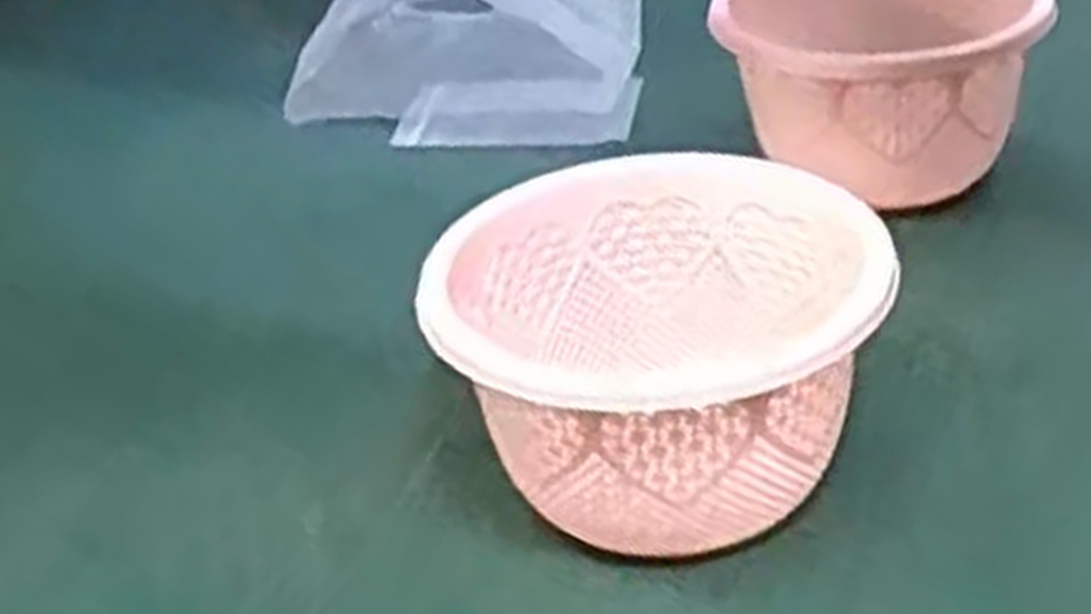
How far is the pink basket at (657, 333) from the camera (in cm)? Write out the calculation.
Opposite edges: (413, 302), (895, 299)
Real size ~ 16.4 cm
Size in the image = sqrt((895 - 413)**2 + (302 - 299)**2) = 482 px
Focal length ~ 1580 px
Distance = focal length * real size / size in the image = 1580 * 16.4 / 482 = 53.8 cm
